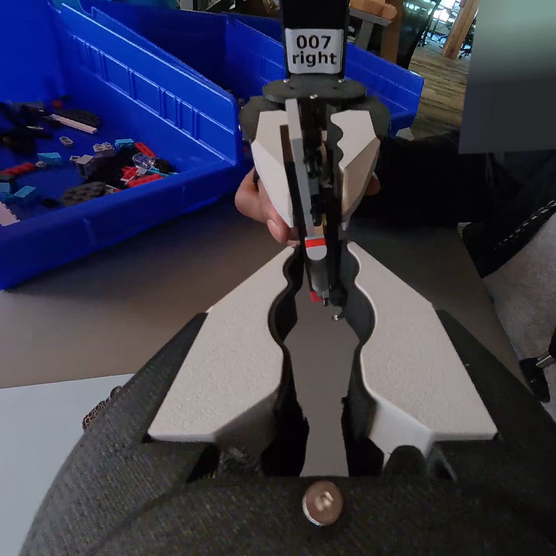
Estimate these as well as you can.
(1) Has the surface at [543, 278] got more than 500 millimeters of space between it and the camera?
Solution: No
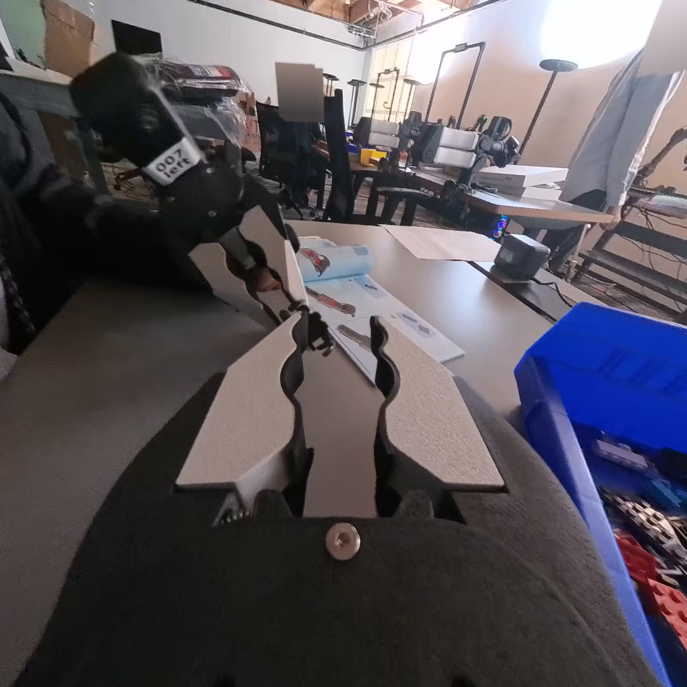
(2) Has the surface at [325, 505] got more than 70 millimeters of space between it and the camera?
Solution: Yes
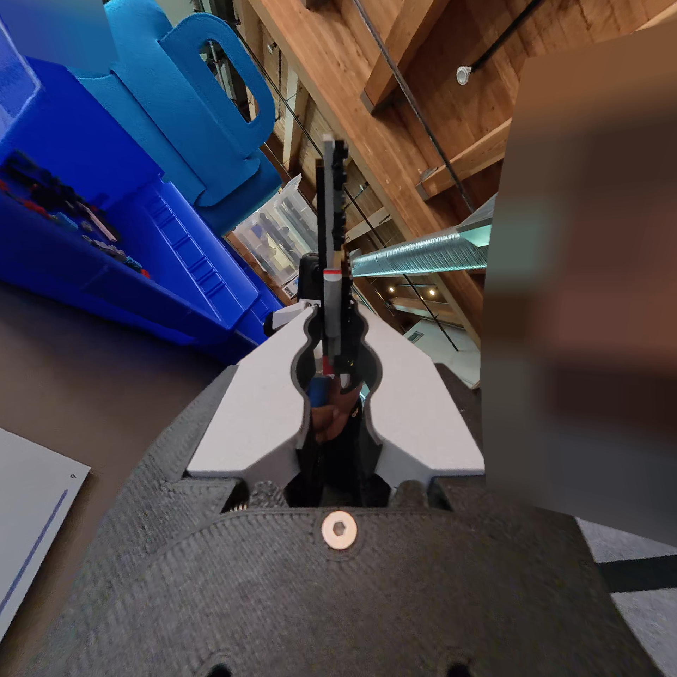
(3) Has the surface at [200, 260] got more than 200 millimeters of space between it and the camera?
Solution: Yes
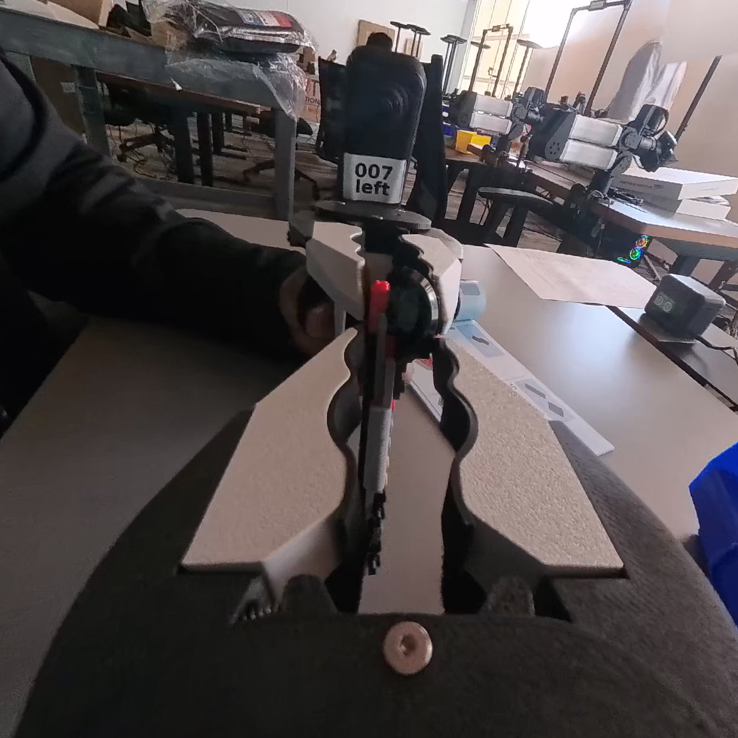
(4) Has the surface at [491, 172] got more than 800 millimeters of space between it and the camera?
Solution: Yes
